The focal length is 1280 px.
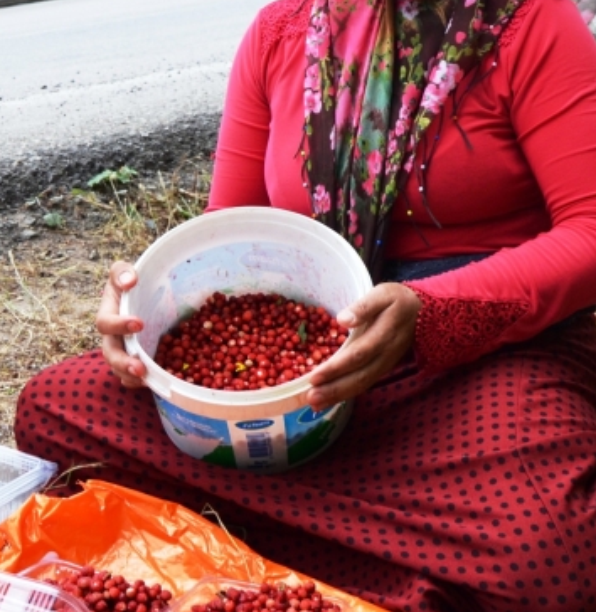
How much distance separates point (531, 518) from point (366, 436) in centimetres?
42

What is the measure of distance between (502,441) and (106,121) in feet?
10.9

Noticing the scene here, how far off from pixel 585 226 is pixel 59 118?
135 inches

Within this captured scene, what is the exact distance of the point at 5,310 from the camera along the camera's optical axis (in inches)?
153

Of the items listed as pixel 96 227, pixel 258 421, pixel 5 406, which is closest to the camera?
pixel 258 421

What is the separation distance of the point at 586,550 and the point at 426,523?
288 mm

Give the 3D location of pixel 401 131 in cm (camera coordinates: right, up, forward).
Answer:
(21, 35, 257)

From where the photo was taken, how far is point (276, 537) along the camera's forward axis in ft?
8.40

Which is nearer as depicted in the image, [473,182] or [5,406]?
[473,182]

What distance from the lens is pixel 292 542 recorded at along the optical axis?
2541 mm

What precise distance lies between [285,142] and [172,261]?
387mm

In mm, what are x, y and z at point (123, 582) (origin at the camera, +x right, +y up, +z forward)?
(-315, -501, 2341)

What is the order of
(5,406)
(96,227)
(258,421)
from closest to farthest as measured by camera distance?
(258,421), (5,406), (96,227)

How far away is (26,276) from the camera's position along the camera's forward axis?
410 centimetres

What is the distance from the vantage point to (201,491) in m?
2.57

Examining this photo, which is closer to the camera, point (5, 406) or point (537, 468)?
point (537, 468)

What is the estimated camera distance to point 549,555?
2.24 metres

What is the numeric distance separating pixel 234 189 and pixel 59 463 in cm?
72

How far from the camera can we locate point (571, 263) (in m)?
2.40

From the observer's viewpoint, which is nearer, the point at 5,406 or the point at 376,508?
the point at 376,508

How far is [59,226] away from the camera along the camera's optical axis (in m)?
4.44

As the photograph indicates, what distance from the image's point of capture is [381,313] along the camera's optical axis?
7.49 ft

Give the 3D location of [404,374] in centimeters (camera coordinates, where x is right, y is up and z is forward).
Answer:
(22, -14, 264)
